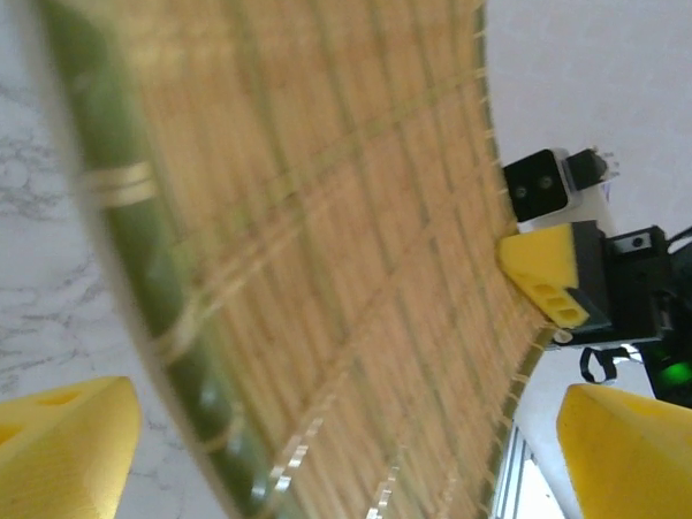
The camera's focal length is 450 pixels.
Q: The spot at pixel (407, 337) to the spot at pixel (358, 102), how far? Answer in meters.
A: 0.067 m
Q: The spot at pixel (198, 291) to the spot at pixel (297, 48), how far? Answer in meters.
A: 0.053 m
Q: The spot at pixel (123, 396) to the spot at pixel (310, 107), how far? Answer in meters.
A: 0.070 m
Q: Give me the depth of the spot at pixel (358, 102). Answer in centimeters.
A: 11.5 cm
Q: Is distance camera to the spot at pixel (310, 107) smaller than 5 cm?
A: no
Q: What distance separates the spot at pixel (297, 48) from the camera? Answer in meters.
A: 0.089 m
